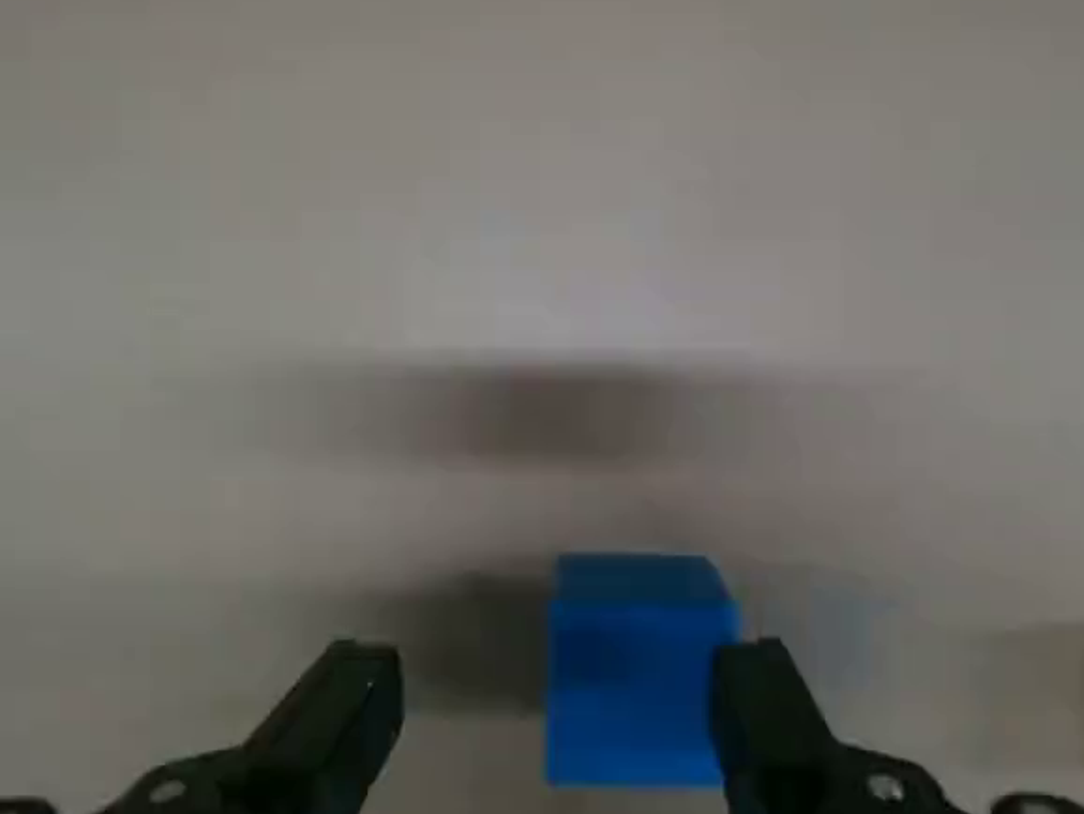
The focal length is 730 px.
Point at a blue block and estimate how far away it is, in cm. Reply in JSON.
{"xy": [640, 621], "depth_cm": 18.3}
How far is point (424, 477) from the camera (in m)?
0.225
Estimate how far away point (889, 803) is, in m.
0.091
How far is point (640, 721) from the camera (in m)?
0.185
